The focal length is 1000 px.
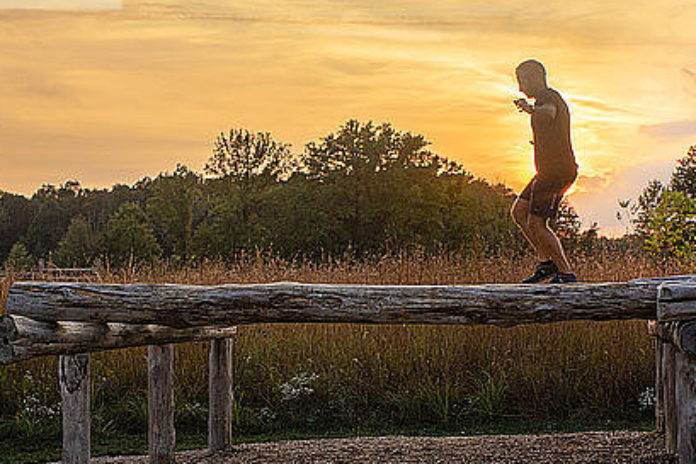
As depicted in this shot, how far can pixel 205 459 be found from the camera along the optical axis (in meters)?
6.50

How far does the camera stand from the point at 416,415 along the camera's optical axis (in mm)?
8390

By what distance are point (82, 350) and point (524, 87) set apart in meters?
3.16

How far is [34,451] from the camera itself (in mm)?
7665

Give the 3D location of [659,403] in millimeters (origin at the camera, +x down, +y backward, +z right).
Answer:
(1161, -6679, 2102)

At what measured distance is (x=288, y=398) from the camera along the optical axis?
8.56 metres

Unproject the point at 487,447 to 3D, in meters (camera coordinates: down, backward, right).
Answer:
(1.46, -6.73, 0.95)

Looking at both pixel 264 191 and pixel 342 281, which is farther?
pixel 264 191

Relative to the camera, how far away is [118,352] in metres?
9.23

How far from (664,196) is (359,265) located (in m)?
8.48

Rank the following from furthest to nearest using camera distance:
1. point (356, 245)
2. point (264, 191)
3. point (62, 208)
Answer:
1. point (62, 208)
2. point (264, 191)
3. point (356, 245)

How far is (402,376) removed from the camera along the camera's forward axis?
8.80m

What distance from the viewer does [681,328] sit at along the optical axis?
4.94 m

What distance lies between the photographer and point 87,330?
5.13 m

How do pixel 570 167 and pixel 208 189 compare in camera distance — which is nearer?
pixel 570 167

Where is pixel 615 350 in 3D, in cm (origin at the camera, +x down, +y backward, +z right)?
(104, -863, 233)

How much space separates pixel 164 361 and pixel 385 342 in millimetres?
3366

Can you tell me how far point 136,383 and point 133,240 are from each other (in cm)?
3309

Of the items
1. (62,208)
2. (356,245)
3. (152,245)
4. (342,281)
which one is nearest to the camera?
(342,281)

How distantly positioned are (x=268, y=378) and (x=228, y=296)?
13.3ft

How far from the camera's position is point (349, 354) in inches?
356

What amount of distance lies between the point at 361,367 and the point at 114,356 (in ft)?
7.49

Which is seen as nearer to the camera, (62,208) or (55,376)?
(55,376)
